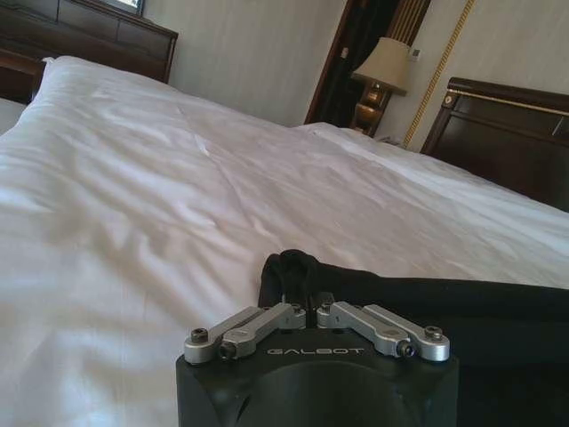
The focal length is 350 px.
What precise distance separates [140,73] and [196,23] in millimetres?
814

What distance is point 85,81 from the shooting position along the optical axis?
0.97 m

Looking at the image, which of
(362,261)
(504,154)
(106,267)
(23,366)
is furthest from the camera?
(504,154)

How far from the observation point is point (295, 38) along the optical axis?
3502 millimetres

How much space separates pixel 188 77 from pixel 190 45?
275mm

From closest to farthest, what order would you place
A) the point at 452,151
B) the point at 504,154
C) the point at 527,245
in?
1. the point at 527,245
2. the point at 504,154
3. the point at 452,151

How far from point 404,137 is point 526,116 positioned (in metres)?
0.86

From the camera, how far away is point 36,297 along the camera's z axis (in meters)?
0.22

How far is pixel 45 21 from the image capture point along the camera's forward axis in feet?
7.61

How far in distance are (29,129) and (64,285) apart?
1.283 ft

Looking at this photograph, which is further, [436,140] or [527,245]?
[436,140]

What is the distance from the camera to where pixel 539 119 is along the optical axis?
1.81 m

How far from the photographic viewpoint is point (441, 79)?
2.42 meters

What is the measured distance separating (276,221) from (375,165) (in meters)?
0.88

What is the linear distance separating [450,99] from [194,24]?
2.27 m

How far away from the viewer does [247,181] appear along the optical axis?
1.806 ft

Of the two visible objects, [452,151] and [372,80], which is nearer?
[452,151]

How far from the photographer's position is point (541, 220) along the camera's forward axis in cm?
94.7

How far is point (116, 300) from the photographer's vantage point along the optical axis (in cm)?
23.5

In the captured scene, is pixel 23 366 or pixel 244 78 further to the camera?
pixel 244 78

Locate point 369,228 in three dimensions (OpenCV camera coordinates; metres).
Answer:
(0.145, 0.017, 0.612)

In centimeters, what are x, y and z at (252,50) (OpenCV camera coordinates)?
(-32.6, -163.4, 339.2)

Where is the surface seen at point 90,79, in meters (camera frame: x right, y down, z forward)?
(-0.566, -0.400, 1.002)
